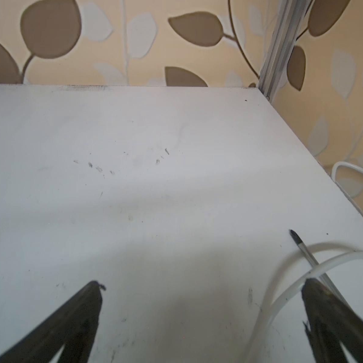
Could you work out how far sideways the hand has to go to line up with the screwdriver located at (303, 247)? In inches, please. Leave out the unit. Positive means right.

+4.2

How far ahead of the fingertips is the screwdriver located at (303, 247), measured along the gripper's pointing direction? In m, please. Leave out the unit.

0.097

